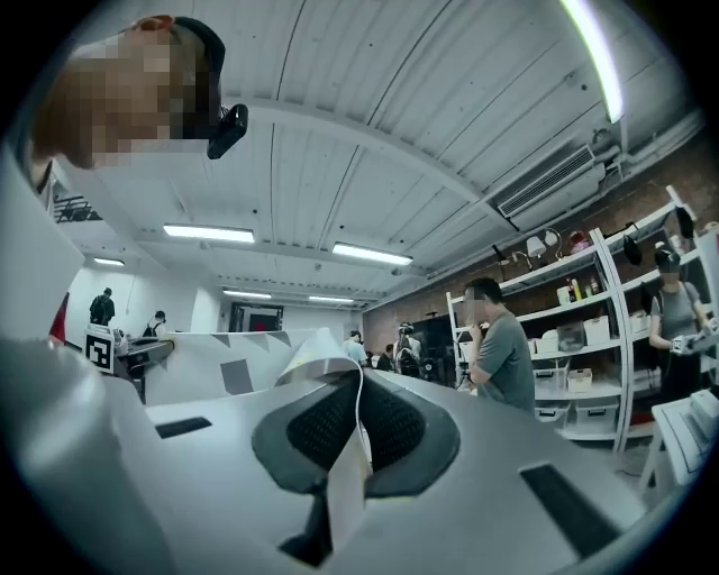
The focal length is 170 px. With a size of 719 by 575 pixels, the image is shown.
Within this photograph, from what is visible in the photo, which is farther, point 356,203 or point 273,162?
point 356,203

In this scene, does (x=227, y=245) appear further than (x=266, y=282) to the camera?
No

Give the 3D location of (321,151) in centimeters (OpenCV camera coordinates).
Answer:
(-33.1, -116.8, 121.8)

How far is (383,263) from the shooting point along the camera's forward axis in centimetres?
318.6

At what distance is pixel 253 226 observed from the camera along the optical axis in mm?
2046

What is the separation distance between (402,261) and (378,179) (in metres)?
1.218

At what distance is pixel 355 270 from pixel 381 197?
200.6 cm

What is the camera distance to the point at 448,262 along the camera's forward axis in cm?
330.9

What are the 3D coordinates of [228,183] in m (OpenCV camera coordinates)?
(-1.380, -1.074, 1.347)

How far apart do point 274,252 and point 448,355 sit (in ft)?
10.727

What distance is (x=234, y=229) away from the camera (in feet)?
4.986

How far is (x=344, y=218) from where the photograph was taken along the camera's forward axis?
6.841ft

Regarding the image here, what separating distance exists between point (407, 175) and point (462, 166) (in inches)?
22.46

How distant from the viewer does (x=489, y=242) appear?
249.0cm

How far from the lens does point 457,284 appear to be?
9.394ft

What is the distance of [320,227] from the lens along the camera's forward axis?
2.229 m

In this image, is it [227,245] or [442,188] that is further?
[227,245]
